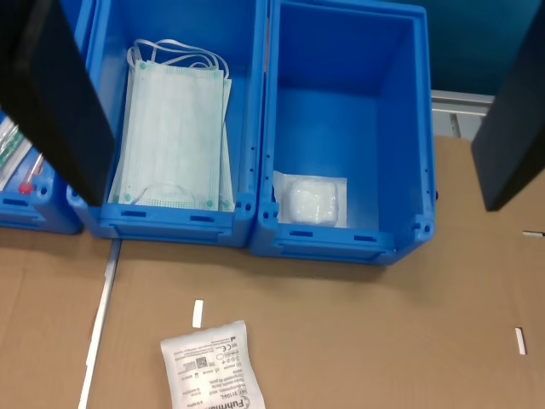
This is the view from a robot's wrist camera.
1. depth from camera for point (x=444, y=196)
[a] 596 millimeters
[b] 1339 millimeters
[c] 2007 millimeters
[d] 893 millimeters
[a]
2. From the camera's point of view, is point (x=252, y=291) more than 600 millimeters away?
[a] No
[b] Yes
[a]
3. Tell me the distance between the camera and point (x=324, y=134).
[a] 1044 millimeters
[b] 590 millimeters
[c] 1848 millimeters
[b]
4. Find the real distance, not the image one, between point (x=192, y=383) and point (x=197, y=280).
[a] 68 millimeters
[b] 106 millimeters
[b]
5. Give the depth of point (x=179, y=269) relative to the camera.
[a] 509 millimeters
[b] 235 millimeters
[c] 109 millimeters
[a]
6. What's the depth to point (x=192, y=383)?
[a] 197 millimeters
[b] 427 millimeters
[b]
